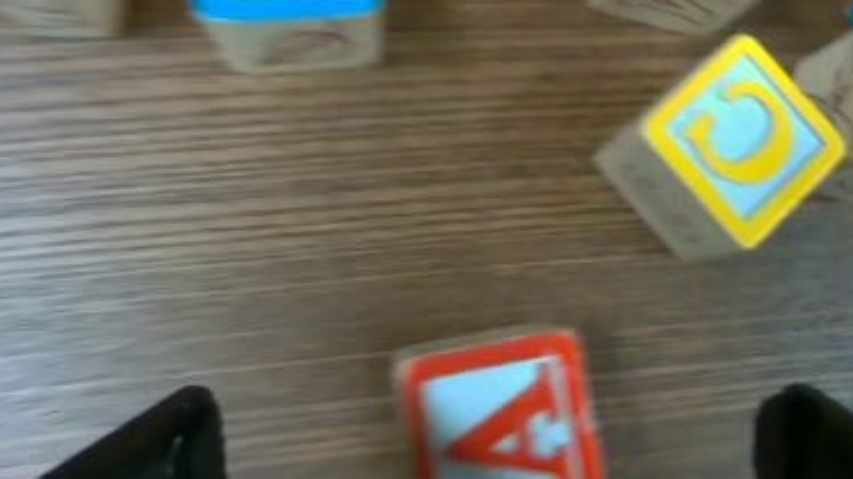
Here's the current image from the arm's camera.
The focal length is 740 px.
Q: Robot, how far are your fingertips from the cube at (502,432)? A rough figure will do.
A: 3 cm.
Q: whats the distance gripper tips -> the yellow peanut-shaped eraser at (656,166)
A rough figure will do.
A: Not in the image.
